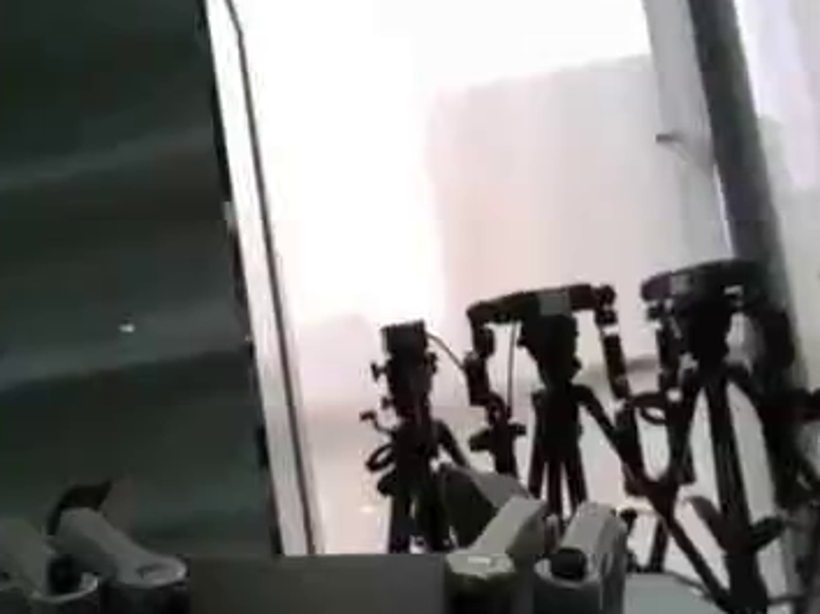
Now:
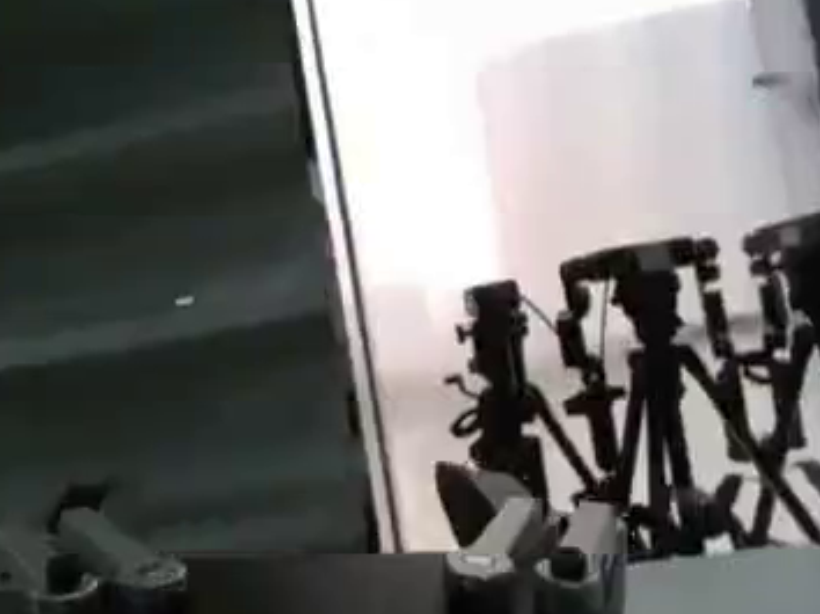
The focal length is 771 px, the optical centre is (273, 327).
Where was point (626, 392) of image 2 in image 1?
[528, 430]
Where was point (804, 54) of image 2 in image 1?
[699, 113]
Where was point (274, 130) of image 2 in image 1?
[197, 171]
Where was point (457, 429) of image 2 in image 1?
[372, 463]
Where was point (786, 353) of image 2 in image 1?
[678, 395]
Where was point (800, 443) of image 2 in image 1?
[690, 480]
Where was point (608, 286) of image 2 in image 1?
[514, 328]
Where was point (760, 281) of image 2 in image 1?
[657, 326]
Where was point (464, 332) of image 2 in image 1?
[378, 370]
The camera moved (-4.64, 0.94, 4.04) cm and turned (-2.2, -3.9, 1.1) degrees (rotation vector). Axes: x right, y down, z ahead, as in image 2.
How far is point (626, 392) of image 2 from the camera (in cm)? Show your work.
In image 1: (528, 430)
Lens distortion: small
With the camera's turn undone = (528, 430) rotated by (2.2, 3.9, -1.1) degrees = (588, 397)
Disparity in x = 588 - 626 = -38 px
Pixels from centre = 588 - 273 = 315 px
Depth = (focal length * move right - pixels from centre * move ahead) / disparity = (771 * (-4.64) - 315 * 4.04) / (-38) = (-3577.44 - 1272.6) / (-38) = -4850.04 / (-38) = 127.6 cm
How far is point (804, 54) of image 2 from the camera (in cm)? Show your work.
In image 1: (699, 113)
Lens distortion: too large to triangulate
Estimated depth ~ 161.9 cm
